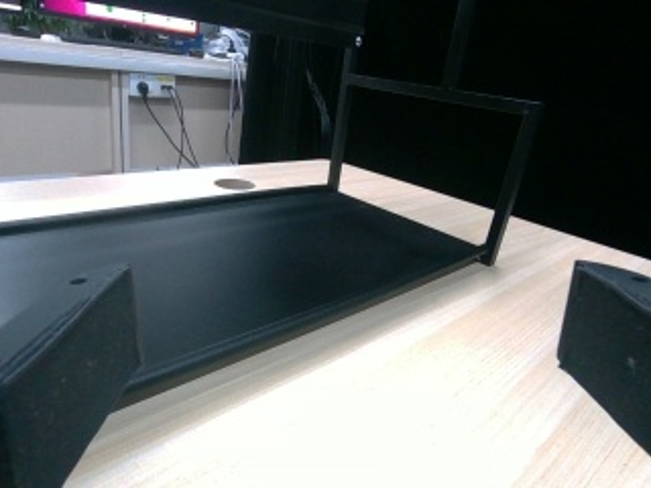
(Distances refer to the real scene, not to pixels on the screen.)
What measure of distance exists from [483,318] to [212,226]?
0.235 metres

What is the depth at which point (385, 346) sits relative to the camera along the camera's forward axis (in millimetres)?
268

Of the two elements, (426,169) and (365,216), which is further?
(426,169)

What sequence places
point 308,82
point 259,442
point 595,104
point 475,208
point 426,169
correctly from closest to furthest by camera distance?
1. point 259,442
2. point 475,208
3. point 595,104
4. point 426,169
5. point 308,82

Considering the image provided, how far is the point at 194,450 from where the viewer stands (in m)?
0.179

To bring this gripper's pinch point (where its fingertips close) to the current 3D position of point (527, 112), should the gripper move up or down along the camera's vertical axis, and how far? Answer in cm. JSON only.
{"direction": "up", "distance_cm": 11.3}

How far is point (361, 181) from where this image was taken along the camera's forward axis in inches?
26.03

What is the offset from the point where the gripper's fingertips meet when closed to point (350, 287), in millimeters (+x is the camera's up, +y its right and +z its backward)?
(-24, 12, -204)

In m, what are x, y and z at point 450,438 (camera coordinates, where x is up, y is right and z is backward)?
(-0.090, 0.058, -0.206)

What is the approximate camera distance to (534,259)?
17.69 inches

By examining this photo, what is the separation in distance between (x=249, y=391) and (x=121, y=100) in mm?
1574

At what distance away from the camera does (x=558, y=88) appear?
1065mm

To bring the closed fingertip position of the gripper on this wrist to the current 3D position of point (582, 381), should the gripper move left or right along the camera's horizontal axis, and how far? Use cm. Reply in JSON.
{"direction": "right", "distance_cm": 4.4}

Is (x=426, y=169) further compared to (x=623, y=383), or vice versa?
(x=426, y=169)

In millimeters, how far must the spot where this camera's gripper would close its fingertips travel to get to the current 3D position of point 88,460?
136

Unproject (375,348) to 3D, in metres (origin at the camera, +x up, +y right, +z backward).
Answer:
(-0.063, 0.030, -0.265)

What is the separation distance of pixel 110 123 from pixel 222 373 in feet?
5.100

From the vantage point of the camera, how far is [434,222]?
20.41 inches

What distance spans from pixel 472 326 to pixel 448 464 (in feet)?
0.434

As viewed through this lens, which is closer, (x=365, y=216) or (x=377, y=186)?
(x=365, y=216)

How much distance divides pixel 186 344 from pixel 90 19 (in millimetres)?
1930

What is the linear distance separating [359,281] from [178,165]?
62.78 inches

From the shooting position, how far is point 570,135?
3.474ft

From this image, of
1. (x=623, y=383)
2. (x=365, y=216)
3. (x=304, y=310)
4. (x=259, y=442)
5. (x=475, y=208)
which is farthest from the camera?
(x=475, y=208)

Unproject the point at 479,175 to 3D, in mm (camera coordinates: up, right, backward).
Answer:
(186, 419, -1218)

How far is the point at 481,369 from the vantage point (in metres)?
0.261

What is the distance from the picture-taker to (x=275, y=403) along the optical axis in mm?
211
